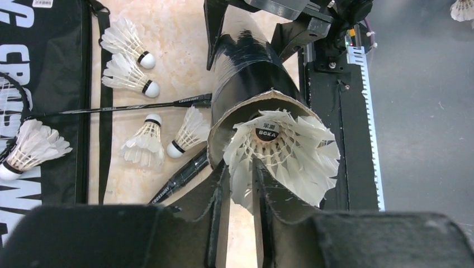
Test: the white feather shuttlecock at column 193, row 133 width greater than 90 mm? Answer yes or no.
No.
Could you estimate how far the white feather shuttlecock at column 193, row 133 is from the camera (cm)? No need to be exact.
It's about 37 cm away.
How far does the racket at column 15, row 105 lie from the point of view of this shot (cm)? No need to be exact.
Around 37 cm.
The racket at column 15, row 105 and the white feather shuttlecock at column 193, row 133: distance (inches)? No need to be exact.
Approximately 11 in.
